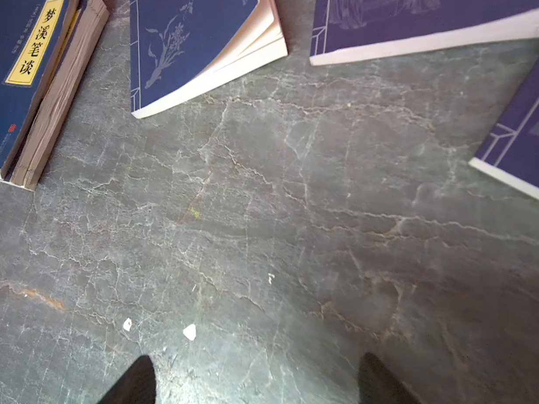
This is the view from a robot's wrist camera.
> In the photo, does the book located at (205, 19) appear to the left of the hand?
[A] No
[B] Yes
B
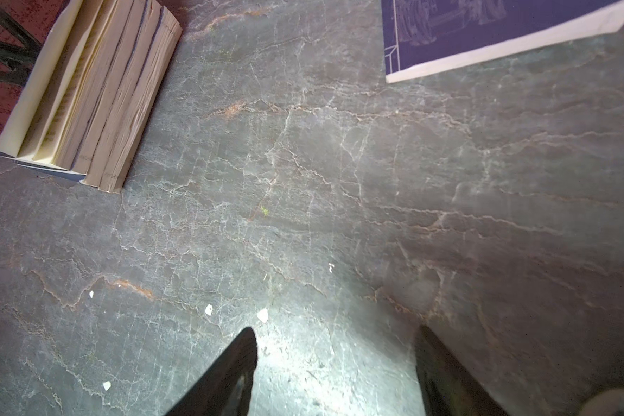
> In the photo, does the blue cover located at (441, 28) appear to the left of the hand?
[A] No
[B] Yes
A
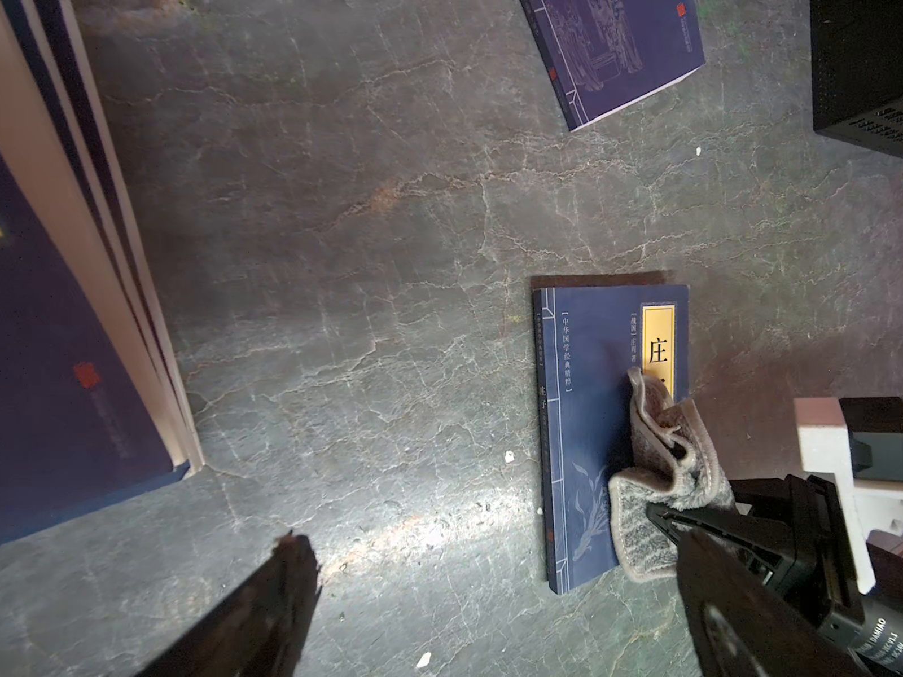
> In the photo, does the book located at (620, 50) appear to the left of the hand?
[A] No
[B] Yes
A
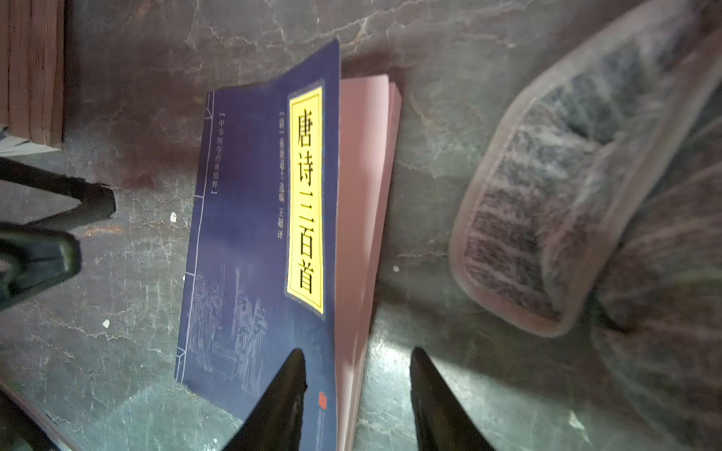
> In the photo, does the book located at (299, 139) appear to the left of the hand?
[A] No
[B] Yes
B
